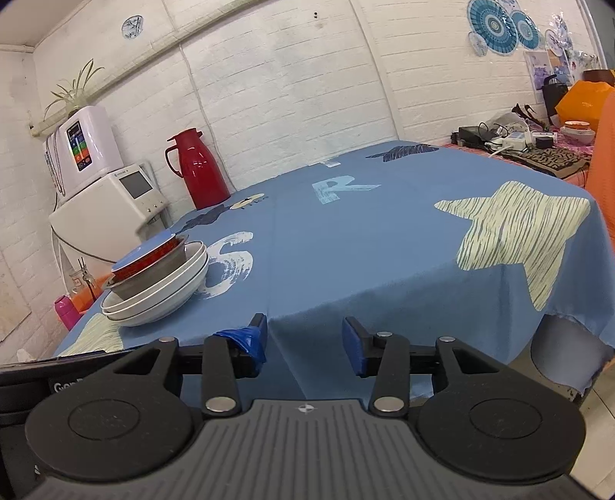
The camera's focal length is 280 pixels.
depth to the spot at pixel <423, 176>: 49.2 cm
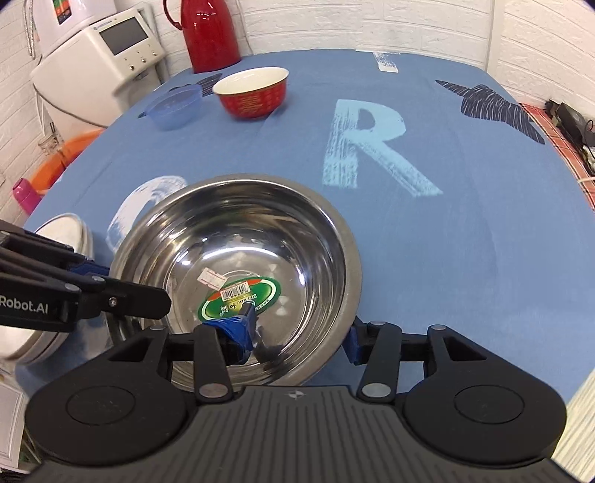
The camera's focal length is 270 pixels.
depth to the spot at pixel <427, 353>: 7.8 cm
